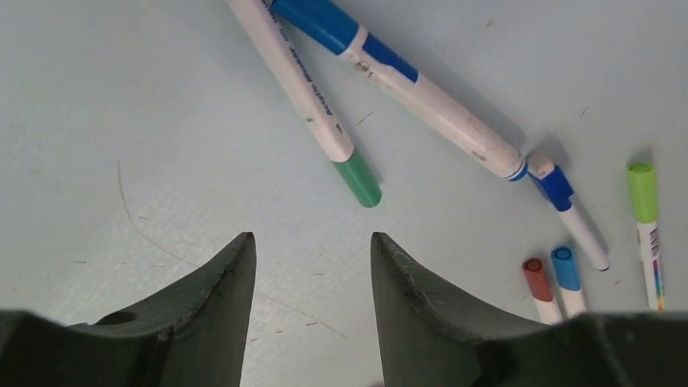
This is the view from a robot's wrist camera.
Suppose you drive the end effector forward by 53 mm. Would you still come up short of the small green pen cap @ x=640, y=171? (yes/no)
Yes.
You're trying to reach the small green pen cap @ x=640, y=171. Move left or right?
Hmm, right.
